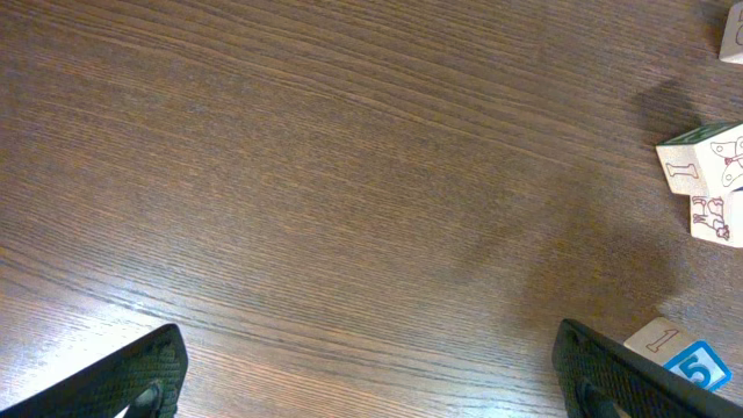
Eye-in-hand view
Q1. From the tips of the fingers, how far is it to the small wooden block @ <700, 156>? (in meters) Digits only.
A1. 0.208

